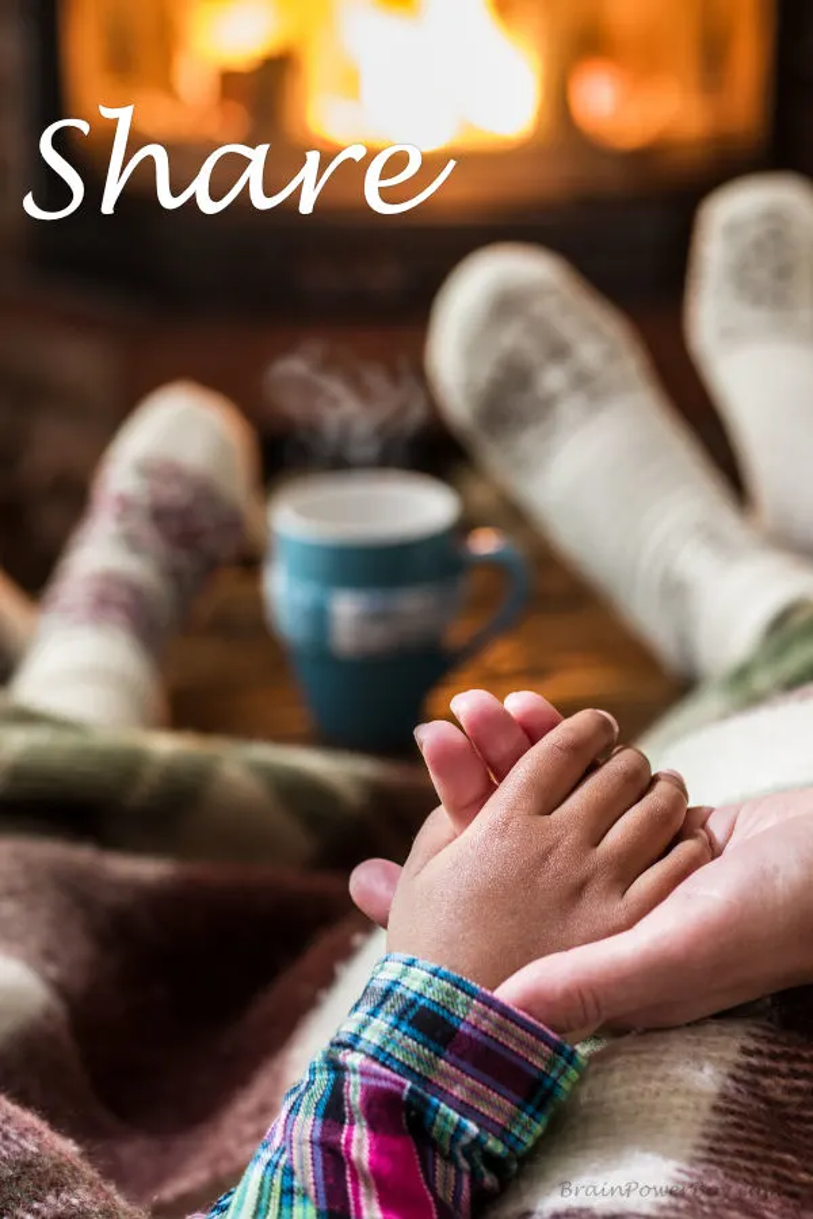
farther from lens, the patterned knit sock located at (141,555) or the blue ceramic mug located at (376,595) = The patterned knit sock.
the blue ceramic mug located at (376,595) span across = 108 millimeters.
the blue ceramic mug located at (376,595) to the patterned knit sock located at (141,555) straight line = 218 millimeters.
